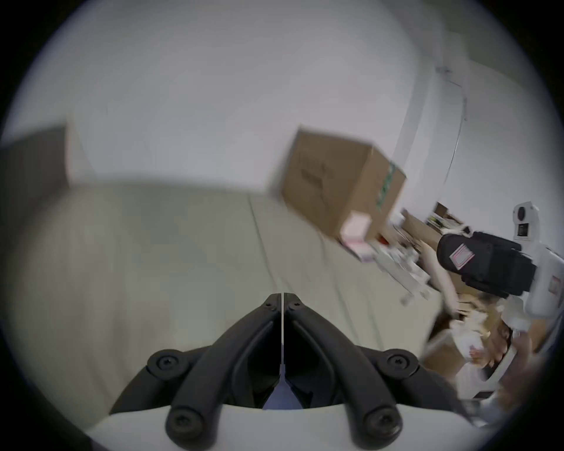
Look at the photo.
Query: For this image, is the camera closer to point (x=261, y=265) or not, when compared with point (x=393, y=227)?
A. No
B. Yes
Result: B.
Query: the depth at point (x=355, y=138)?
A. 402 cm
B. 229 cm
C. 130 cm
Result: C.
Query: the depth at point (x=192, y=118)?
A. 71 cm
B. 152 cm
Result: A.
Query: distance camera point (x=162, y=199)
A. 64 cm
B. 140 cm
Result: A.
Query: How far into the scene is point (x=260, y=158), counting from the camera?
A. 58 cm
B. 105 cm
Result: B.
